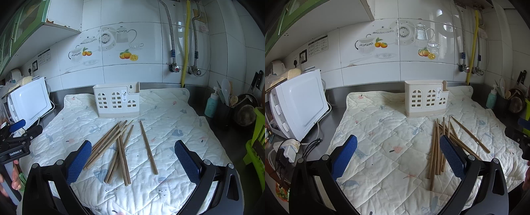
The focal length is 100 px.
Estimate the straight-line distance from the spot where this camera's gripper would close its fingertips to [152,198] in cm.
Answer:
15.1

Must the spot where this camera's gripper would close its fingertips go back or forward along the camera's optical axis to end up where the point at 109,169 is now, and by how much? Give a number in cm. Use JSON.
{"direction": "forward", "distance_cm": 9.4}

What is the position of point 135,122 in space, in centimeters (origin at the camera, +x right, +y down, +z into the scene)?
(1.1, 3.9, 41.4)

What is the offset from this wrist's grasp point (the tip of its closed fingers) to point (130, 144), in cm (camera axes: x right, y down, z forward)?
(-0.5, 6.4, 17.9)

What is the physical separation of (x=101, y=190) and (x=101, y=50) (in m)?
0.61

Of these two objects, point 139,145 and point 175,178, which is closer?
point 175,178

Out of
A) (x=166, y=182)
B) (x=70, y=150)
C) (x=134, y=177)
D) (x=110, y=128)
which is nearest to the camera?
(x=166, y=182)

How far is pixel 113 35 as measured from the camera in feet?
1.40

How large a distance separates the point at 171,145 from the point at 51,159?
39.7 centimetres

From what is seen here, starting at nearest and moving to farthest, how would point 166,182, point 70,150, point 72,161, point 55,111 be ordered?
point 72,161 < point 166,182 < point 70,150 < point 55,111

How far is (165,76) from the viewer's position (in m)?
0.53

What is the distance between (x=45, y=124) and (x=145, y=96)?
0.60m

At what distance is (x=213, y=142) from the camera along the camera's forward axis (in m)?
0.26

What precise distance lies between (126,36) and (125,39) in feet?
0.07

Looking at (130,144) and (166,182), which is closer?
(166,182)

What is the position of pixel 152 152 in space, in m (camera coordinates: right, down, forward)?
(0.059, 0.114, 0.273)

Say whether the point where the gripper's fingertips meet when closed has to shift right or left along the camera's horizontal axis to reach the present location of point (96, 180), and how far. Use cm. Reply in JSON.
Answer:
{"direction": "left", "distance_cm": 8.8}

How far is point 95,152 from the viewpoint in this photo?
27.3 cm

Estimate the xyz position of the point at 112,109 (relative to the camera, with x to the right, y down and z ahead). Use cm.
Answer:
(-8.4, -1.6, 43.2)

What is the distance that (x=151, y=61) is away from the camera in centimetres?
49.2

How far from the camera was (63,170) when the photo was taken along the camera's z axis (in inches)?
2.16

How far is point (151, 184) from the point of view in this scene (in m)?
0.19

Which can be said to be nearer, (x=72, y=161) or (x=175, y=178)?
(x=72, y=161)

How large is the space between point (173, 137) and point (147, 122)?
0.12m

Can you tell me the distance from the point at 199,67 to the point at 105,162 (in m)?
0.66

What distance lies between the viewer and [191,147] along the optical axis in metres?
0.27

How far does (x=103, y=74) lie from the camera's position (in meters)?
0.54
